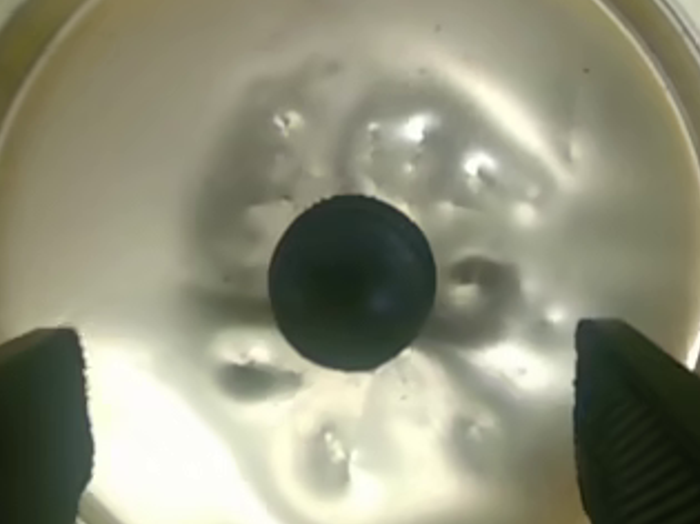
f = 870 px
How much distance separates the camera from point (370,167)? about 14.8 cm
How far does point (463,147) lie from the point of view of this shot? about 14.9 cm
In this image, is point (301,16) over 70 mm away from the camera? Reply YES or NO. YES
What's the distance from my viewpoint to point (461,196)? about 15.0 cm
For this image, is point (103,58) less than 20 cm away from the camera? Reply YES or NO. YES
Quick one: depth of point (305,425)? about 15.5 cm
